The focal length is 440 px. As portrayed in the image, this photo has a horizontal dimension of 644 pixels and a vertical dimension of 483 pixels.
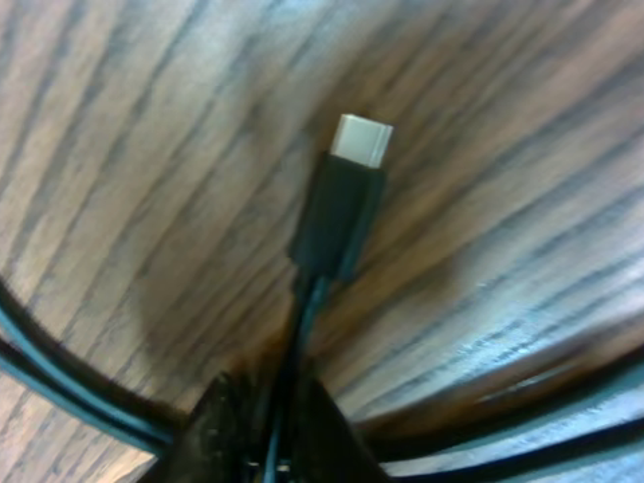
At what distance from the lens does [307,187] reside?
0.271 feet

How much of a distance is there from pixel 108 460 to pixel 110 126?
0.294 feet

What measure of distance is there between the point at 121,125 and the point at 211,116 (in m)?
0.019

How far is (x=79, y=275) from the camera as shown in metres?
0.094

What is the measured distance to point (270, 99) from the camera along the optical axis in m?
0.078

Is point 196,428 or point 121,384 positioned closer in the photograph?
point 196,428

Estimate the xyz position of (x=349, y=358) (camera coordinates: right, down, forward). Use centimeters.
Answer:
(0.6, 2.5, 9.4)

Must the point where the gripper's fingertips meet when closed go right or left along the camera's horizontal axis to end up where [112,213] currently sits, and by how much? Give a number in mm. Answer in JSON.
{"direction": "left", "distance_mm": 34}

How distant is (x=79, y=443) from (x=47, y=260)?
5.4 cm

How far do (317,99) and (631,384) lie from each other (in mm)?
81

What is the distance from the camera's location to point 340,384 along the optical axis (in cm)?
9.7

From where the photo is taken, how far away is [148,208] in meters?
0.087

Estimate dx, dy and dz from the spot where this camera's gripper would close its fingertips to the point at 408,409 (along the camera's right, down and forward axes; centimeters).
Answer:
(2.9, 0.2, 0.3)

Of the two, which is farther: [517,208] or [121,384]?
[121,384]

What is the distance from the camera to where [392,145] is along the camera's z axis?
0.258 feet

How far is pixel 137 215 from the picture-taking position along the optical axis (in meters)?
0.087

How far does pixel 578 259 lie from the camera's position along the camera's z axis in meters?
0.083

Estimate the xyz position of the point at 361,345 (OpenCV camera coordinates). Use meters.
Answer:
(0.008, 0.022, 0.093)

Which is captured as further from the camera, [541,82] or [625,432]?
[625,432]

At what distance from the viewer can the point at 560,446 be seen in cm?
9.8

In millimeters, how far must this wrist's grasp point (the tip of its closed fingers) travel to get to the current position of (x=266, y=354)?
10

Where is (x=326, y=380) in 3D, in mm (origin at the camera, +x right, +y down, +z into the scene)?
(1, 31, 97)

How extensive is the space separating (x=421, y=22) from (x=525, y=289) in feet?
0.170

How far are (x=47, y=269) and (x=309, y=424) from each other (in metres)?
0.069
